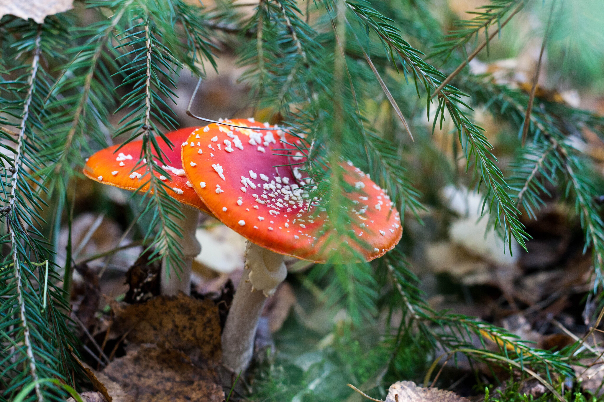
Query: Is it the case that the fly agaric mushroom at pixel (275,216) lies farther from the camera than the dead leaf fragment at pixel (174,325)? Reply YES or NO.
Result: NO
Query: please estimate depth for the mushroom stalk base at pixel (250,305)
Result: 0.269 m
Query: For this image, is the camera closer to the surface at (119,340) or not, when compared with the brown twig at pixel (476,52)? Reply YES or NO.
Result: NO
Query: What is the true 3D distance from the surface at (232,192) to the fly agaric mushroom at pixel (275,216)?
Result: 0.022 m
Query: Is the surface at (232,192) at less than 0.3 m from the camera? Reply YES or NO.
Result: YES
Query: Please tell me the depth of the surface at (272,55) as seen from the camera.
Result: 0.252 m
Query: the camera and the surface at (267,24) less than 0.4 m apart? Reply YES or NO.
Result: YES
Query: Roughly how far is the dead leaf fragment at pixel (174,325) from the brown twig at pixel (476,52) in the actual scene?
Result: 0.220 m
